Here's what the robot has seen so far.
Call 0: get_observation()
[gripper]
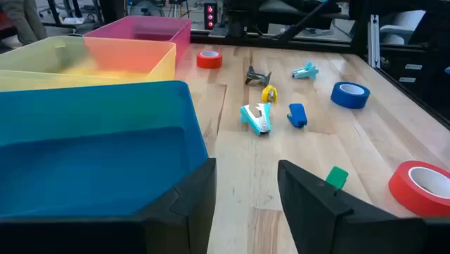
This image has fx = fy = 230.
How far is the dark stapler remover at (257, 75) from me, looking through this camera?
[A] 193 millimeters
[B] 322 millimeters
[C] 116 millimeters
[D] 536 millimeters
[D]
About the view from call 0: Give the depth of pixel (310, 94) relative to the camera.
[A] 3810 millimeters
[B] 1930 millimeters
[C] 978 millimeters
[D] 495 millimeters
[D]
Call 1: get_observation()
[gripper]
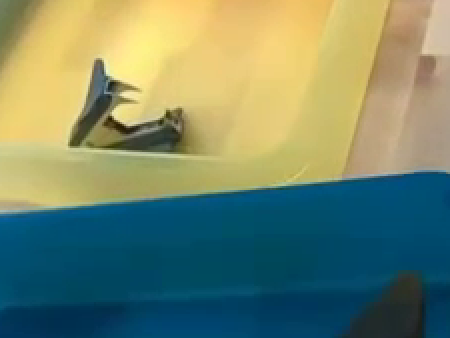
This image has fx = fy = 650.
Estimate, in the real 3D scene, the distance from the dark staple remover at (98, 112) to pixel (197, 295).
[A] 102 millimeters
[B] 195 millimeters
[A]
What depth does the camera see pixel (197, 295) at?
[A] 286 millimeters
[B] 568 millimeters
[A]
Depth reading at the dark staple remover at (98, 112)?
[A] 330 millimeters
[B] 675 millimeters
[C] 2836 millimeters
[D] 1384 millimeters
[A]
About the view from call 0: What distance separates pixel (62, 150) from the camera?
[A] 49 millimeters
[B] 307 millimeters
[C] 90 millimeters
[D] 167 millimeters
[B]
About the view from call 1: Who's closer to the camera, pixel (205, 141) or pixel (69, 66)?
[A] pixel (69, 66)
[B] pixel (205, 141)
[B]
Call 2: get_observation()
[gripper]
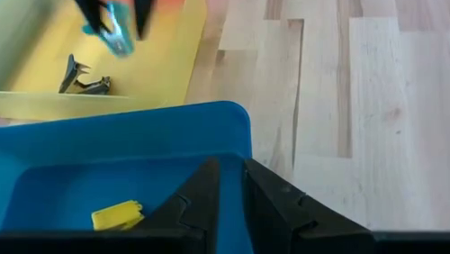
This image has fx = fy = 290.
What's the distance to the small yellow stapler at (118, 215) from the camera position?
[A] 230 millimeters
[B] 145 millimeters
[A]
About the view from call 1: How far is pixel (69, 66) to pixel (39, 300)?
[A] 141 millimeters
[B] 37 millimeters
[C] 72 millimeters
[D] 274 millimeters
[A]
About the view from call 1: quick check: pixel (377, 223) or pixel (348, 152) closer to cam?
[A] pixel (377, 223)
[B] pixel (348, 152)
[A]
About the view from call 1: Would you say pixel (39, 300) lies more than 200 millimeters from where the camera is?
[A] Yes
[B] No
[A]
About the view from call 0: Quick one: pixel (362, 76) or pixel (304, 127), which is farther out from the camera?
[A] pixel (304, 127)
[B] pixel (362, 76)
[B]
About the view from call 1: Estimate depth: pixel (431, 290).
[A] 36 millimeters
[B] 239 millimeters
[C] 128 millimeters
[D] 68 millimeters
[B]
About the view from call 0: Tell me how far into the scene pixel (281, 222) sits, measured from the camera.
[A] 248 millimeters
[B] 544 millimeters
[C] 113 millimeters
[A]
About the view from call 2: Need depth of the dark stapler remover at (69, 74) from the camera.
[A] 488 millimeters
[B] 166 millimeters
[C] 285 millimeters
[C]
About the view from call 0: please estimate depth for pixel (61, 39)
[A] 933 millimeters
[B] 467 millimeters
[B]
